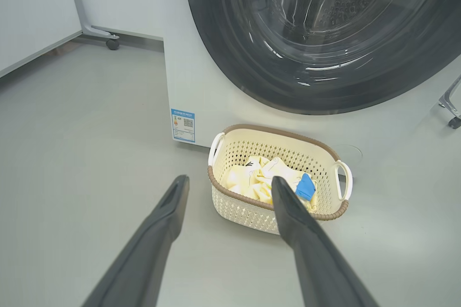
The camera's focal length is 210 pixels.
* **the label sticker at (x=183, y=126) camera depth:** 59.8 cm
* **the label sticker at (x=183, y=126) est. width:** 6.8 cm
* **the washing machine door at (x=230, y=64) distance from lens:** 42.3 cm
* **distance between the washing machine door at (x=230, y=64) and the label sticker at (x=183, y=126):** 24.1 cm
